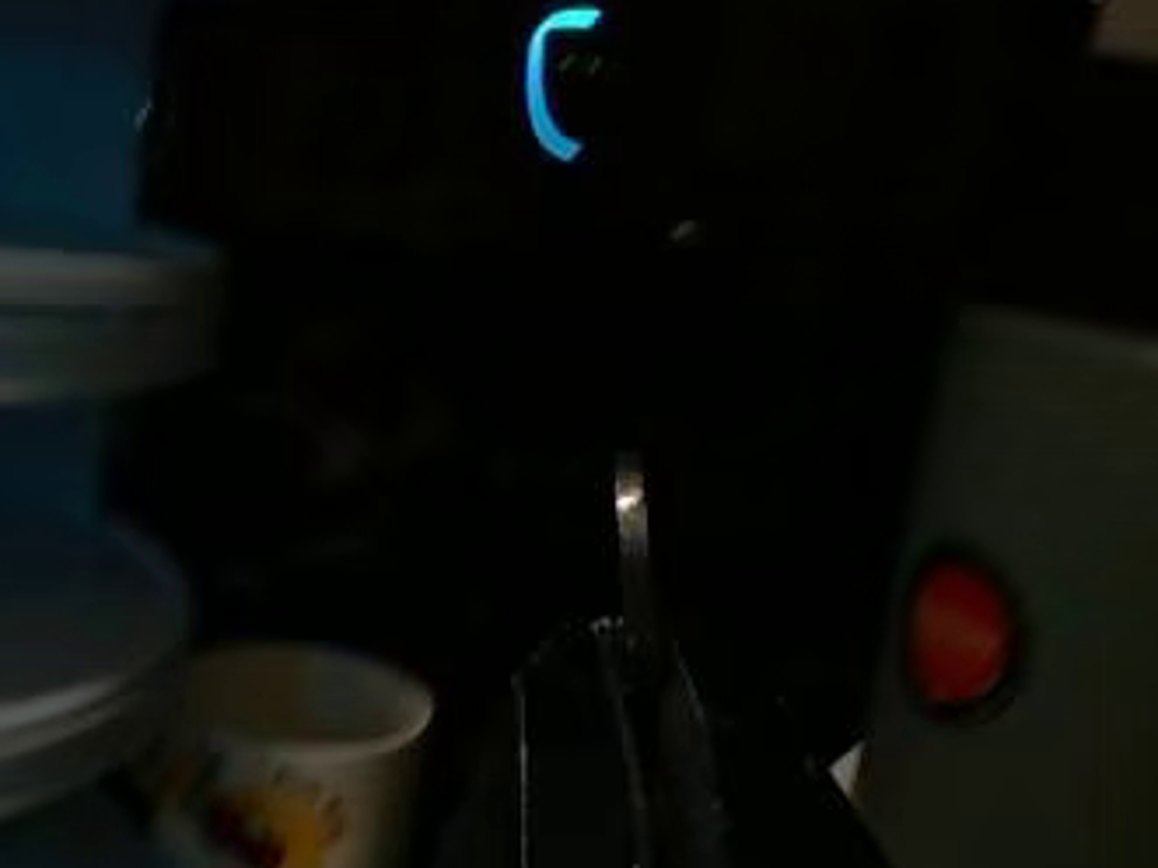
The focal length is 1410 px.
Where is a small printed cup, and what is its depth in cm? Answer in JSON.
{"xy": [288, 785], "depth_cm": 41.4}
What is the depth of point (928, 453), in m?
0.349
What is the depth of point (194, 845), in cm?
42.4
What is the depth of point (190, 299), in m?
0.366
